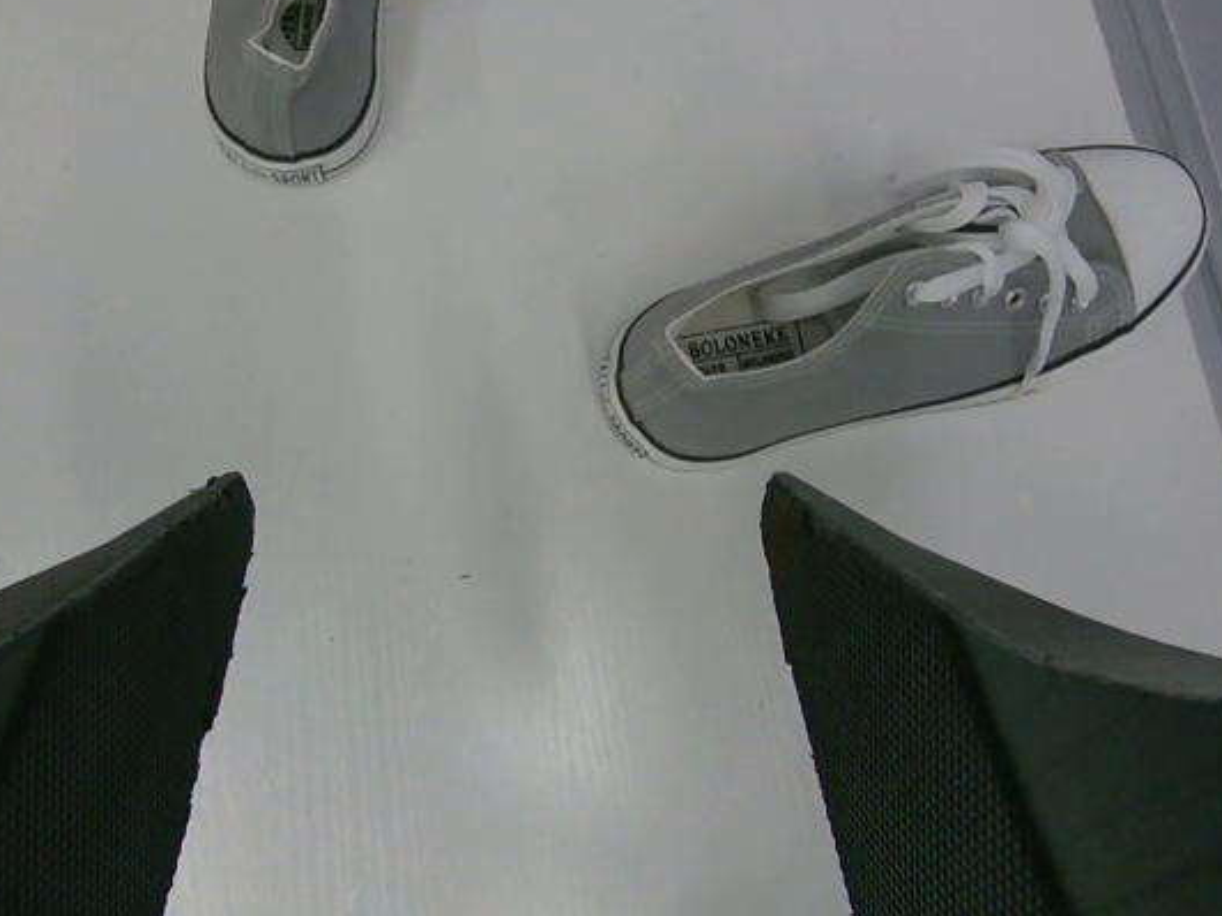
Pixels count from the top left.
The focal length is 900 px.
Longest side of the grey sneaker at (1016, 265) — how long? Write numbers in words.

Ten inches

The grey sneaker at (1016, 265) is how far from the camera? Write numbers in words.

Twelve inches

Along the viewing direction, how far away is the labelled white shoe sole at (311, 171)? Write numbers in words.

Thirteen inches

